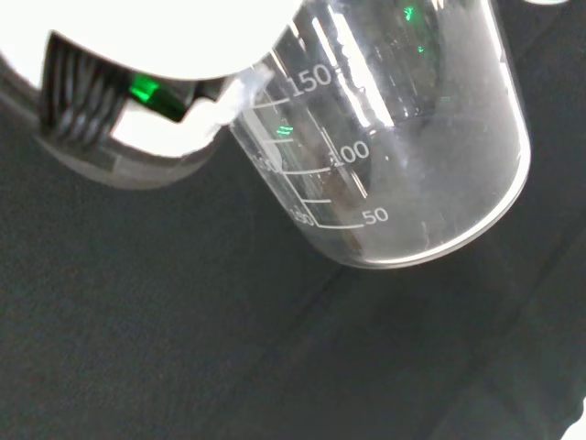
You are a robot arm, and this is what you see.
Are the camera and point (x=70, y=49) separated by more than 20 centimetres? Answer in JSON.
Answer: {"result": false}
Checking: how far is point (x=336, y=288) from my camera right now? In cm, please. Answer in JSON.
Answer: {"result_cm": 36.0}
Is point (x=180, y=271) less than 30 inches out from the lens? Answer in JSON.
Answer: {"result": true}
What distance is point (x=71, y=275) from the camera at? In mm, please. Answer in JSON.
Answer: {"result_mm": 260}
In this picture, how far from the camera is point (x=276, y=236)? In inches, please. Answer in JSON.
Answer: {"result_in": 12.6}
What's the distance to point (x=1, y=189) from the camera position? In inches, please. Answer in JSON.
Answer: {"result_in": 9.1}
